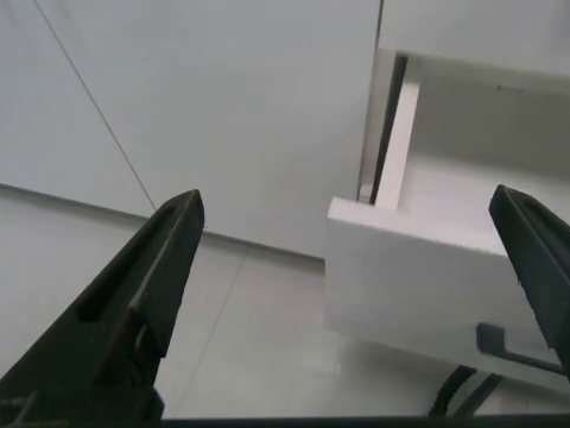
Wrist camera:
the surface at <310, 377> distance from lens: 64 cm
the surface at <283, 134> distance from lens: 46 cm
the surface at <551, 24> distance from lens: 28 cm
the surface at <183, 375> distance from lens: 67 cm
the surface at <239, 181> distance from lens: 56 cm
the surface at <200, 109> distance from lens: 47 cm
